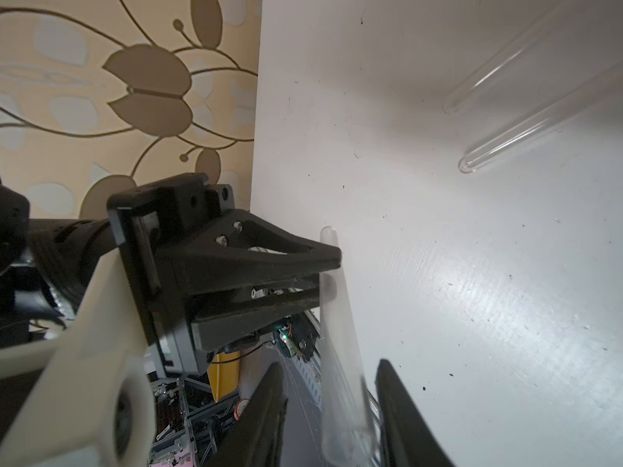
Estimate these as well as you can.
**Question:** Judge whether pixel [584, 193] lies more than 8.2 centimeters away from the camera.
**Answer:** Yes.

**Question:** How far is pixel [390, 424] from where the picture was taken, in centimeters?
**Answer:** 7.1 centimeters.

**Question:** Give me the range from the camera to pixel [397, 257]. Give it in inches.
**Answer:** 10.7 inches.

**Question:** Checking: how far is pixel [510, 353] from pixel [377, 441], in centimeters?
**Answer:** 16.7 centimeters.

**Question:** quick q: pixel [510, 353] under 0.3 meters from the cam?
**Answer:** Yes.

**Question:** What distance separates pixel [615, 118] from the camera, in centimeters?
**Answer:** 13.5 centimeters.

